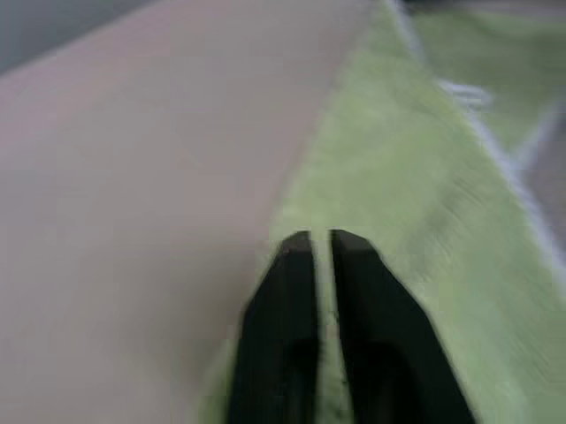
The spot at pixel (388, 233) is how far from the camera in mm? Number only. Answer: 156
The spot at pixel (450, 231) is how far from the camera in mm? Number only. Answer: 152
The spot at pixel (452, 188) is how far from the camera in mm? Number only. Answer: 166
The spot at pixel (367, 221) is how far from the camera in mm? Number only. Answer: 162
The spot at pixel (394, 143) is how far from the camera in mm? Number only. Answer: 198
